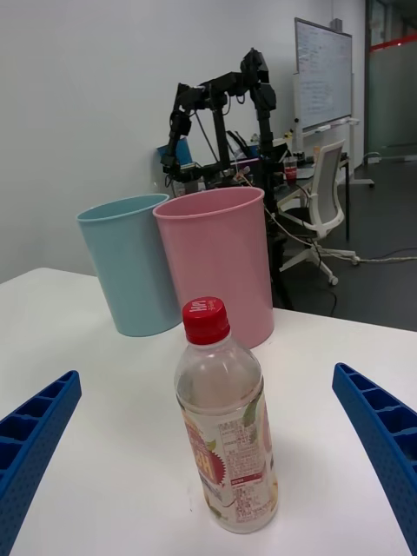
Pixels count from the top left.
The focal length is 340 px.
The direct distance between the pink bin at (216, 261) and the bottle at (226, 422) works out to 25cm.
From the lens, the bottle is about 24cm away.
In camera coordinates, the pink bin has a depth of 45cm.
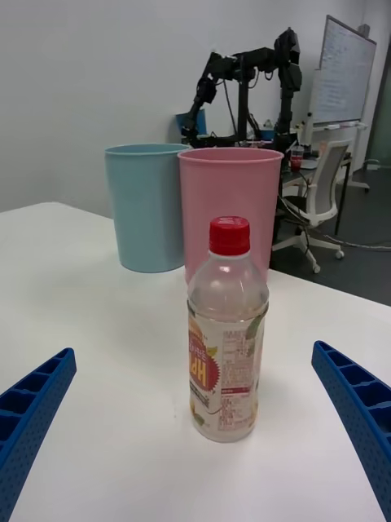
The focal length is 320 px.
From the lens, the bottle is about 25cm away.
